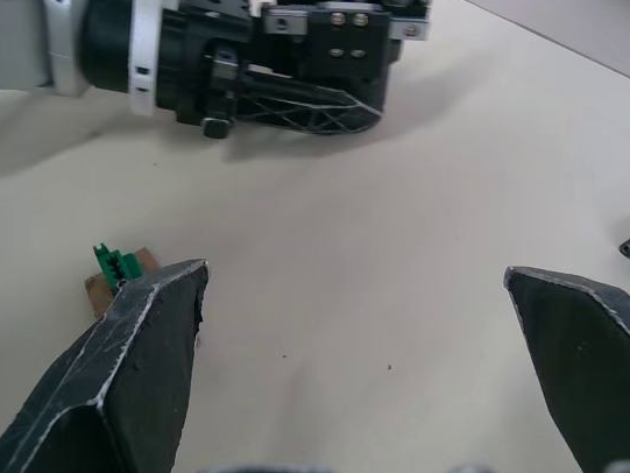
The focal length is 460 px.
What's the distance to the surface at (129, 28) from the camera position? 7.6 inches
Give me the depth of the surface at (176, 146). 9.1 inches
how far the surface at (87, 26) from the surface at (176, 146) 2.5 inches
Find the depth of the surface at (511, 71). 11.0 inches
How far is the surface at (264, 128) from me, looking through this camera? 9.5 inches
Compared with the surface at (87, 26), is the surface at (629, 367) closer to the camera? yes
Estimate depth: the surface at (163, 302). 3.0 inches
